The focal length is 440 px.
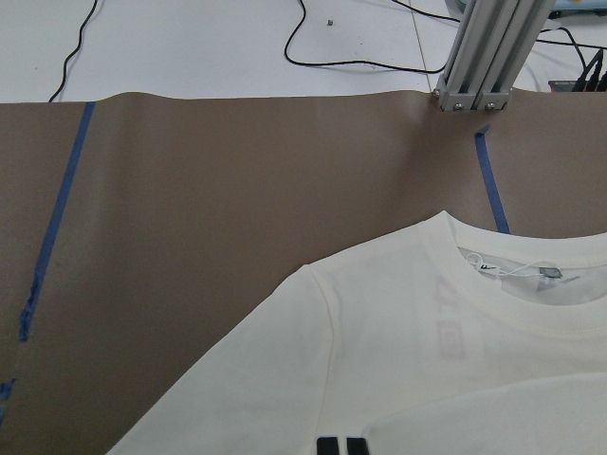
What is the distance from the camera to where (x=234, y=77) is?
0.637m

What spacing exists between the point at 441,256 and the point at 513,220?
0.079 meters

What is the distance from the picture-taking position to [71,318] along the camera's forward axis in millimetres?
348

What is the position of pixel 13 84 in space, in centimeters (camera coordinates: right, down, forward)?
(-41.9, -20.4, 62.9)

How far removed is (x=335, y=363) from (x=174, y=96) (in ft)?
1.497

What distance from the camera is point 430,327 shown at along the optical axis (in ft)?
1.119

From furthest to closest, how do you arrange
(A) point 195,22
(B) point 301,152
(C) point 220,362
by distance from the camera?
(A) point 195,22 → (B) point 301,152 → (C) point 220,362

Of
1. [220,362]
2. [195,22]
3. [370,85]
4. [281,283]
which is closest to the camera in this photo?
[220,362]

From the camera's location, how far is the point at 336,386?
319mm

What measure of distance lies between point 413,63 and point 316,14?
18.5 centimetres

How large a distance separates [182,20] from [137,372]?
0.583 metres

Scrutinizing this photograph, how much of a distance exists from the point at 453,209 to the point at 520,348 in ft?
0.424

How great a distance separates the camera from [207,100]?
466 millimetres

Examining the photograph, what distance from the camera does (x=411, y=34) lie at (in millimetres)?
683

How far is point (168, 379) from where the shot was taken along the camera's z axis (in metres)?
0.324

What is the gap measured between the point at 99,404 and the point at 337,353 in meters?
0.177

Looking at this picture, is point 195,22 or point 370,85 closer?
point 370,85

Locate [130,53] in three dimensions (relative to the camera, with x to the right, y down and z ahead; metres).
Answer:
(-0.264, -0.261, 0.663)

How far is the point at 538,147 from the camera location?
432 millimetres

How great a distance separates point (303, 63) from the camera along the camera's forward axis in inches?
25.60

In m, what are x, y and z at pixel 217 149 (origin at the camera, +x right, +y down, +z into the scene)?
(-0.086, -0.076, 0.434)

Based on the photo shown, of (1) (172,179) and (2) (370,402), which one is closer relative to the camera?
(2) (370,402)

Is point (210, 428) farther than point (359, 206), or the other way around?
point (359, 206)
